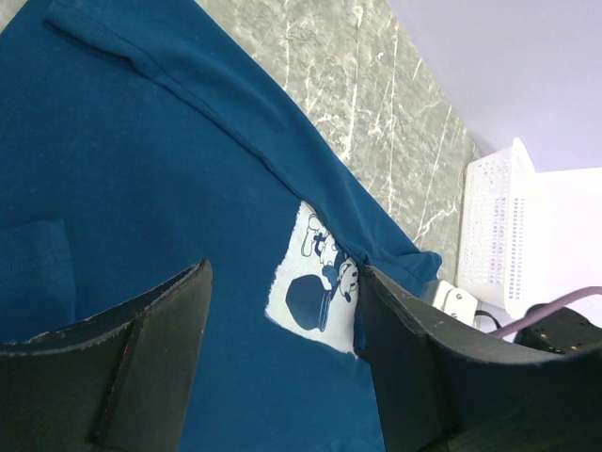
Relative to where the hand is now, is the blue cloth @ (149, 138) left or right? left
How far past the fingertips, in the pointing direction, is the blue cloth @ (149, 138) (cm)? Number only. 14
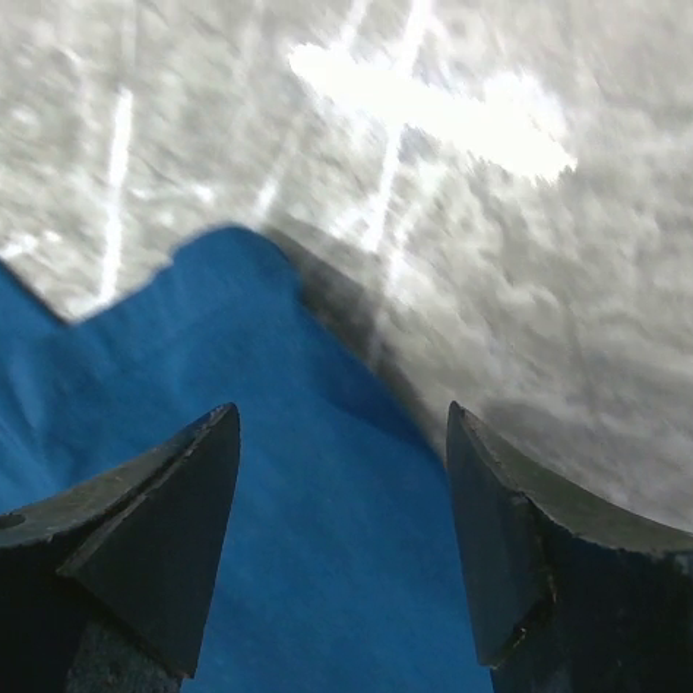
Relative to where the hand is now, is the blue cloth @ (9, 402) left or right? left
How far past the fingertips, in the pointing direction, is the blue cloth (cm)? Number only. 6
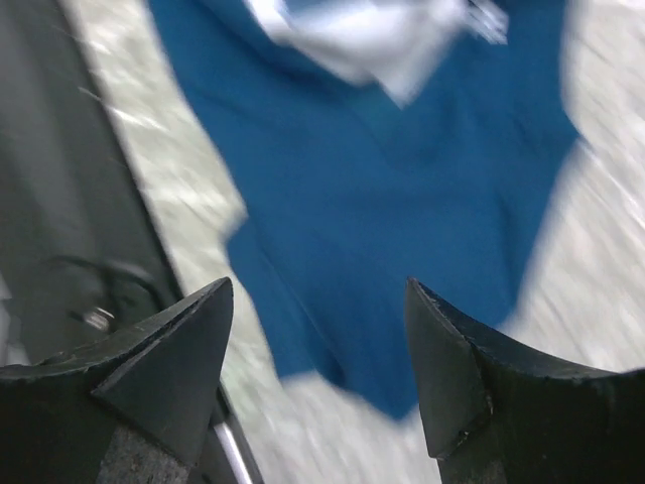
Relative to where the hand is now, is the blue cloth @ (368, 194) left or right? right
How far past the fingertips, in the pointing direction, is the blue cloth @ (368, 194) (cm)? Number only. 9
